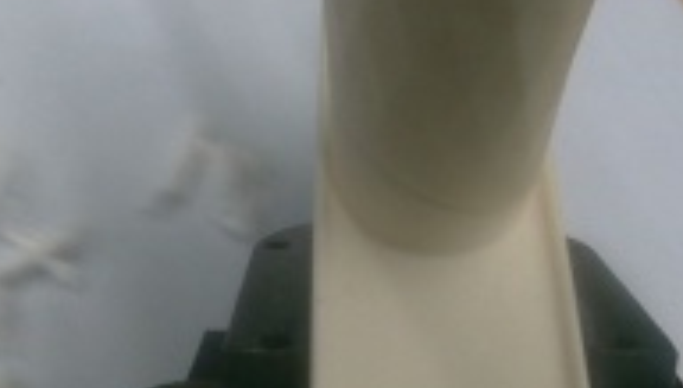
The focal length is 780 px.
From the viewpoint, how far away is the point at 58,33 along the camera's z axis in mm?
168

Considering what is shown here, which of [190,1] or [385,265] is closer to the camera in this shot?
[385,265]

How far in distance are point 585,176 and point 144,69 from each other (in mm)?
122

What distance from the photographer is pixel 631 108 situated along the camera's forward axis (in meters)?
0.244

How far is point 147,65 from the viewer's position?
0.173 m

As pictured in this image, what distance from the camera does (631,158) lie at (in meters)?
0.231

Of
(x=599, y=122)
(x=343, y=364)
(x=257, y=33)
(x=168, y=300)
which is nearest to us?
(x=343, y=364)

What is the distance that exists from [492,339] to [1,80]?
11.8cm

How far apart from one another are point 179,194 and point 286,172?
0.026m

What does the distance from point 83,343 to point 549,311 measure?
0.086 meters

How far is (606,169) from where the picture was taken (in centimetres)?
22.4

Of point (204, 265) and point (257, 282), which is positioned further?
point (204, 265)

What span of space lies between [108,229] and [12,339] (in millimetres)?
28

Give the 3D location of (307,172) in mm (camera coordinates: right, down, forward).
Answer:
(-8, -4, 176)

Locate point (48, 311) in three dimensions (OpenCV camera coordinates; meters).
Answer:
(-0.051, 0.021, 0.135)

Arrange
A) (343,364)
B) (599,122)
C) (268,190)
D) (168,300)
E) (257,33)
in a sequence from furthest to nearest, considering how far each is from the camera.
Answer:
1. (599,122)
2. (257,33)
3. (268,190)
4. (168,300)
5. (343,364)

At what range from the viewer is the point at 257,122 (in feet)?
0.584

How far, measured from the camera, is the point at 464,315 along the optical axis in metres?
0.084

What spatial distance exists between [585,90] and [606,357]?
0.172m

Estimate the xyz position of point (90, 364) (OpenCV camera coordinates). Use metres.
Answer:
(-0.044, 0.030, 0.133)

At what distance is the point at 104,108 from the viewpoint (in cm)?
16.3

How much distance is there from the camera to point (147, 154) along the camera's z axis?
0.528ft

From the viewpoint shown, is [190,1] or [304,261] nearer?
[304,261]
